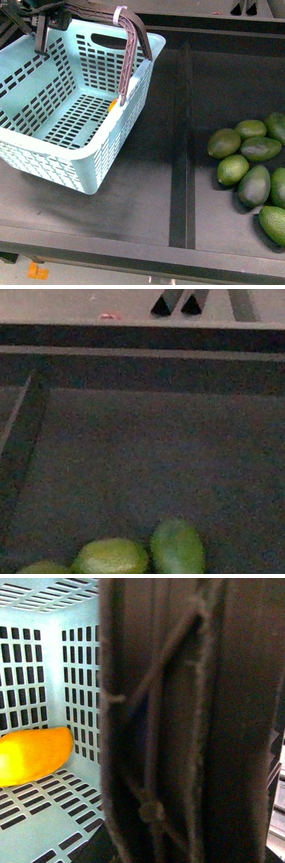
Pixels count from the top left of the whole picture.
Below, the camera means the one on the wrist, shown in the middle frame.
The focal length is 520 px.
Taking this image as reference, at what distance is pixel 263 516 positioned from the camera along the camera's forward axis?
0.674 metres

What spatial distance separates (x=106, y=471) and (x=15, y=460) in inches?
5.14

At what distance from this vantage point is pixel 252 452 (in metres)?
0.781

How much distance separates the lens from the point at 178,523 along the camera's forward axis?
1.991 ft

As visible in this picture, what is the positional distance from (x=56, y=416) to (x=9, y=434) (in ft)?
0.507

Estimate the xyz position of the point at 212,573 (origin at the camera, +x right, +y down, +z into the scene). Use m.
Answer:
(0.077, 0.159, 0.599)

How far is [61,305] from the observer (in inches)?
46.45

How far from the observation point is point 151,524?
0.654m

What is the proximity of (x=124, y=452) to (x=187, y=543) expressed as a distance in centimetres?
22.3

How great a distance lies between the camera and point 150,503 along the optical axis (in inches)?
26.90

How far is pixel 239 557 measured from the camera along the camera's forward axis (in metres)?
0.618

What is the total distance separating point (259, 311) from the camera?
1152 mm

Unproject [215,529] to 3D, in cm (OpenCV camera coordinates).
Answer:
(8.9, 12.0, 65.3)

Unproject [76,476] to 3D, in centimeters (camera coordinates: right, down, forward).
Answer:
(-9.3, 6.3, 72.2)

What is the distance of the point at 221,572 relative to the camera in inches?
23.66
